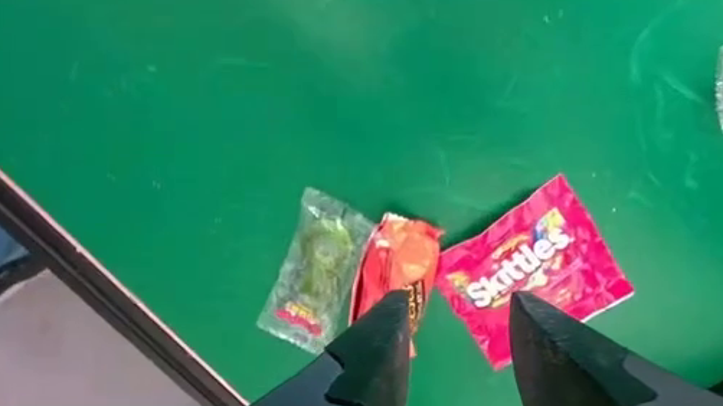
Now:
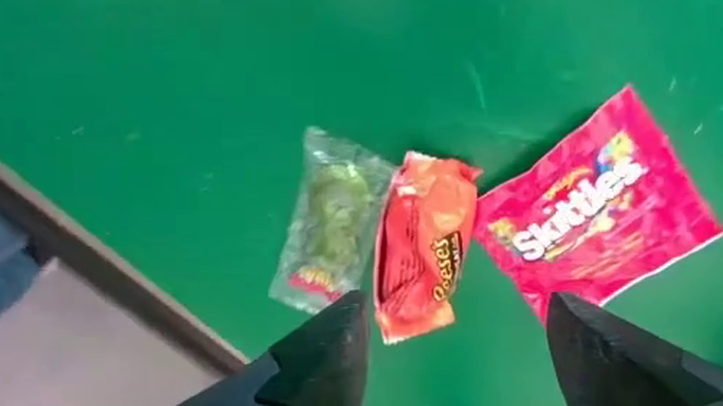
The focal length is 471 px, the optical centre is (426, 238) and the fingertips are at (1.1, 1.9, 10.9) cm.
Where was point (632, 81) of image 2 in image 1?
[563, 170]
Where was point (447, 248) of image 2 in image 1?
[412, 293]
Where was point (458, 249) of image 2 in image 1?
[421, 294]
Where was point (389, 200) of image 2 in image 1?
[367, 251]
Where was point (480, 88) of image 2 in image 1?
[446, 168]
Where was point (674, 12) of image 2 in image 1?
[594, 122]
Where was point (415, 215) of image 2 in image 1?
[388, 264]
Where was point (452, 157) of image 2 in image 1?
[421, 220]
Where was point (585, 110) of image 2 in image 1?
[527, 189]
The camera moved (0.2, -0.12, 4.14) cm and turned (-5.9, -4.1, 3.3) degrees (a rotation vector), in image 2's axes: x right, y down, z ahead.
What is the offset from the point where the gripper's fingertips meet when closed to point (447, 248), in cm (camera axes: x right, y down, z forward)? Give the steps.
Same point in image 1: (412, 293)
Lens distortion: small
Without the rotation = (412, 293) rotated by (5.9, 4.1, -3.3) degrees = (447, 244)
Parallax in y = 244 - 248 = -4 px, too small to triangulate
Depth by eye ~ 18.6 cm
Right of the camera = (x - centre x) * depth / focal length = (447 - 426) * 18.6 / 471 = 0.8 cm
Down from the camera = (y - centre y) * depth / focal length = (248 - 238) * 18.6 / 471 = 0.4 cm
From the fingertips = (right, down, depth) - fingertips = (0.8, 0.4, 18.6) - (1.1, 1.9, 10.9) = (-0.3, -1.5, 7.7) cm
Between the fingers? no
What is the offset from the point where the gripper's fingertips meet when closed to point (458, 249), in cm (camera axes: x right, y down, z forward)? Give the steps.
Same point in image 1: (421, 294)
Lens distortion: small
Without the rotation = (421, 294) rotated by (5.9, 4.1, -3.3) degrees = (456, 245)
Parallax in y = 245 - 249 = -4 px, too small to triangulate
Depth by eye ~ 18.8 cm
Right of the camera = (x - centre x) * depth / focal length = (458 - 426) * 18.8 / 471 = 1.3 cm
Down from the camera = (y - centre y) * depth / focal length = (249 - 238) * 18.8 / 471 = 0.4 cm
From the fingertips = (right, down, depth) - fingertips = (1.3, 0.4, 18.8) - (1.1, 1.9, 10.9) = (0.2, -1.5, 7.9) cm
Between the fingers? no
